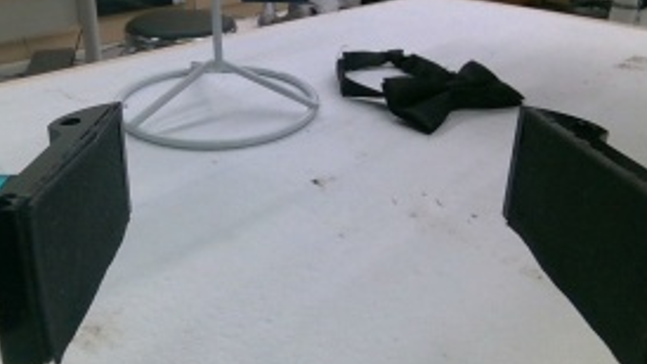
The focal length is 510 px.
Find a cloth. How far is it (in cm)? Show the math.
Pixel: (423, 93)
Edges: (340, 80), (503, 106)
Apparent span = √((503 − 340)² + (106 − 80)²) = 165 px
Physical span ≈ 11.0 cm
Depth = focal length × physical span ÷ apparent span = 510 × 11.0 ÷ 165 = 34.0 cm
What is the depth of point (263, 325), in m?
0.17
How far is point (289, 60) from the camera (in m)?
0.44
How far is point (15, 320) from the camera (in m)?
0.07
